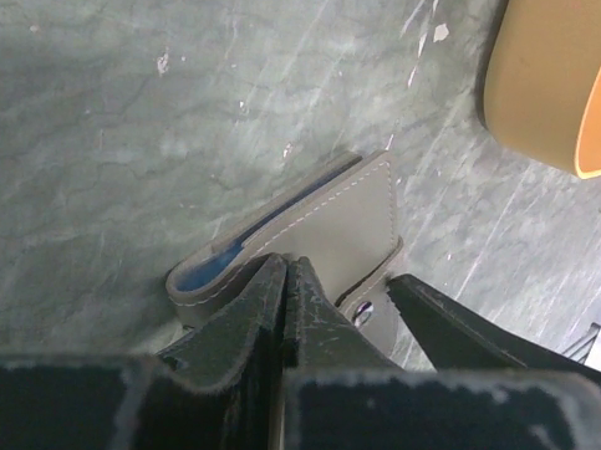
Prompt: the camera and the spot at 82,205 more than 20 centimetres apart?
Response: No

